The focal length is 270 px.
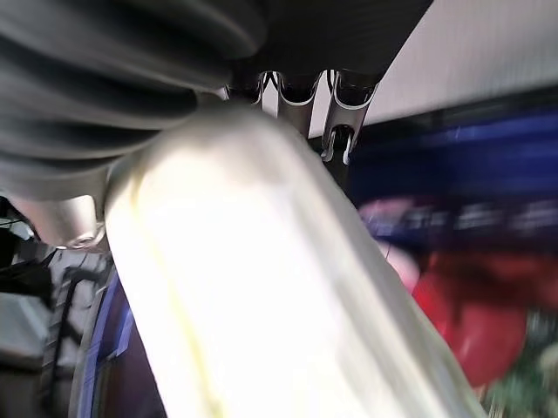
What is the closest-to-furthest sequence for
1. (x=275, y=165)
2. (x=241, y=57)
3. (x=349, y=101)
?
(x=241, y=57), (x=275, y=165), (x=349, y=101)

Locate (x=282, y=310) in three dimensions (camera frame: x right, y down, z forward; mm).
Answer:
(5, 26, 81)

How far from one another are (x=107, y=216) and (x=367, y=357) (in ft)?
0.288

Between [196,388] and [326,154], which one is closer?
[196,388]

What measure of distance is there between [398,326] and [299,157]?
0.059 meters

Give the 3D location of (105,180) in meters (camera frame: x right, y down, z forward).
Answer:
(-0.047, -0.012, 0.081)

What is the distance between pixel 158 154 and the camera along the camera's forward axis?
88 millimetres

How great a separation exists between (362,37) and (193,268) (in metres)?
0.076

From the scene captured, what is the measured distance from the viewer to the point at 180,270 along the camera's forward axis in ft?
0.272

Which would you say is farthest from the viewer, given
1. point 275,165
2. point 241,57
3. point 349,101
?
point 349,101

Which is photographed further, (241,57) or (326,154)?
(326,154)

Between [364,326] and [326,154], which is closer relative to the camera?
[364,326]

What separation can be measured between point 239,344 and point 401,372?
46mm

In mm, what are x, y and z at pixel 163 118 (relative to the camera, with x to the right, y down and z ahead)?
(-25, -25, 69)

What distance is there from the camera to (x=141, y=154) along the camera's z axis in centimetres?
9.1

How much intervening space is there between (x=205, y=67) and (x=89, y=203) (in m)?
0.052

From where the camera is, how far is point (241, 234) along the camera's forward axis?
81 millimetres

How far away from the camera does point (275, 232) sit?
0.265 feet

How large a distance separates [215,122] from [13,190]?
58mm

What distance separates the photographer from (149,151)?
89mm

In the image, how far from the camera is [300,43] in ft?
0.231

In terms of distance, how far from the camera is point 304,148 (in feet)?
0.310

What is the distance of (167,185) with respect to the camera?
0.275 ft
